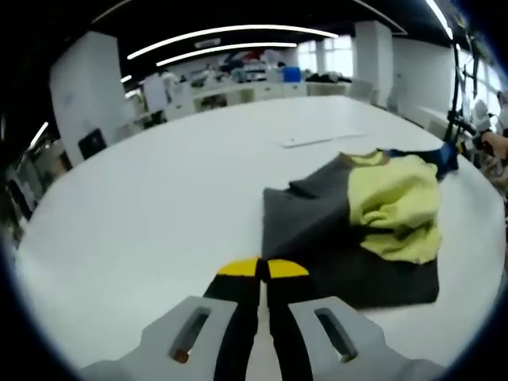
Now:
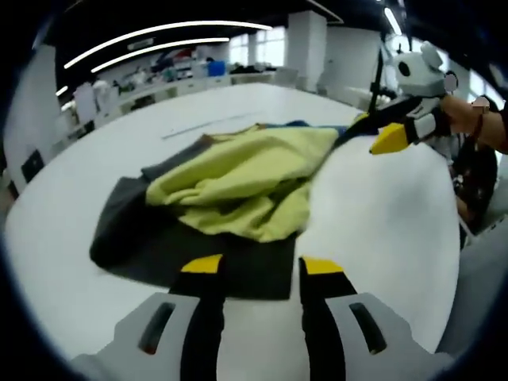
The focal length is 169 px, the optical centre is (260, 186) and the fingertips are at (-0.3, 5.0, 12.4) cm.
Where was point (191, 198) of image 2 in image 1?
[383, 222]
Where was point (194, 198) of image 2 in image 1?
[384, 221]
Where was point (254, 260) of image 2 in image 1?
[416, 278]
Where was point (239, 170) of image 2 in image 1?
[407, 199]
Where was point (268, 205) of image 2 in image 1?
[423, 234]
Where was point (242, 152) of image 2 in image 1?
[407, 182]
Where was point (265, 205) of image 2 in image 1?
[422, 233]
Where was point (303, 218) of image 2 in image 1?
[439, 243]
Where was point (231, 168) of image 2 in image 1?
[400, 196]
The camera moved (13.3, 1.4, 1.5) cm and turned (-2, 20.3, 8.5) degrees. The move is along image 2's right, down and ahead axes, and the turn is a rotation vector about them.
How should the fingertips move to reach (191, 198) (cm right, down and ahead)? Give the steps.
Match in image 1: (383, 222)
Lens distortion: too large to triangulate
Depth ≈ 15.0 cm
Right of the camera ≈ -6.5 cm
Down from the camera ≈ 1.1 cm
Offset = (right, down, depth) − fingertips = (-6.5, 1.1, 15.0) − (-0.3, 5.0, 12.4) = (-6.2, -3.9, 2.6) cm
If I closed now, would that point be between the fingertips? no
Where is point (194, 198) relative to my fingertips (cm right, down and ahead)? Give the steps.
Match in image 1: (384, 221)
Lens distortion: too large to triangulate
Depth ≈ 15.0 cm
Right of the camera ≈ -6.3 cm
Down from the camera ≈ 1.0 cm
Offset = (right, down, depth) − fingertips = (-6.3, 1.0, 15.0) − (-0.3, 5.0, 12.4) = (-6.0, -4.0, 2.6) cm
If I closed now, would that point be between the fingertips? no
